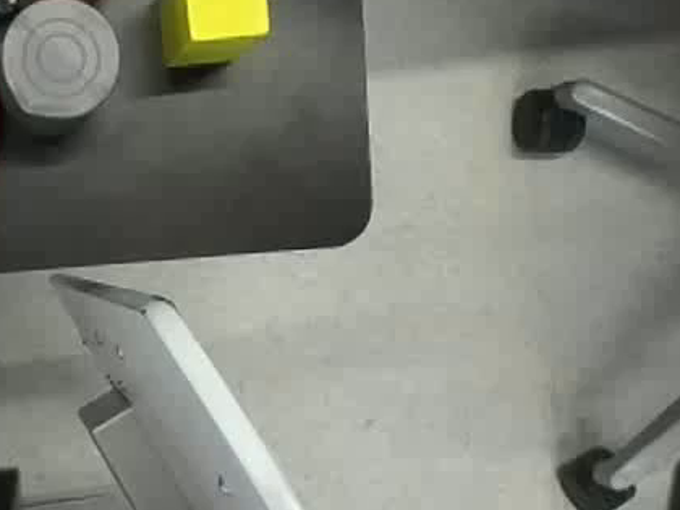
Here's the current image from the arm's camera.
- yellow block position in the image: (216, 7)
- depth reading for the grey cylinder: 43 centimetres
